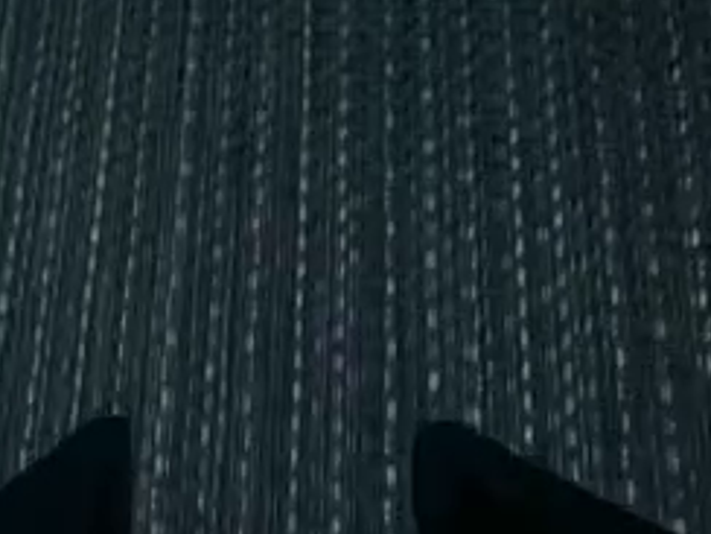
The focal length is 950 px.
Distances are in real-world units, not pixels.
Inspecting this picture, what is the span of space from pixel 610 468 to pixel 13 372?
0.323 ft

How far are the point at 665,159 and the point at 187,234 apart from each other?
3.35 inches

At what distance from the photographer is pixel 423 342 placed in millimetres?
162

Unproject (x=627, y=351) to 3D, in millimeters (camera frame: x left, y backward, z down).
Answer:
(-43, -164, 14)

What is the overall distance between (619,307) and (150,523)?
0.280 ft

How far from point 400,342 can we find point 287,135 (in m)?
0.044

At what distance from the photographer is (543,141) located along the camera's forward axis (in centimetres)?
17.8

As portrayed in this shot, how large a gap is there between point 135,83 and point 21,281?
0.145 feet

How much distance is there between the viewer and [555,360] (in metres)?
0.163

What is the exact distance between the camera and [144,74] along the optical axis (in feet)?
0.582

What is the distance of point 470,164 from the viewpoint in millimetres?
175

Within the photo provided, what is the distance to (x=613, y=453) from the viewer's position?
157mm

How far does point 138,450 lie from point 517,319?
0.219 ft

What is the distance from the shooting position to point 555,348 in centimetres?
16.3

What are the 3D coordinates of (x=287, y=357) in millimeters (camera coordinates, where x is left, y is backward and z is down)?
(12, -159, 15)

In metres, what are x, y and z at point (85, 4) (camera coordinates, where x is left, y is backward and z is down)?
(0.053, -0.182, -0.052)

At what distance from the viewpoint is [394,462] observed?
15.4 centimetres

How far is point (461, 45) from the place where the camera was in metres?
0.185
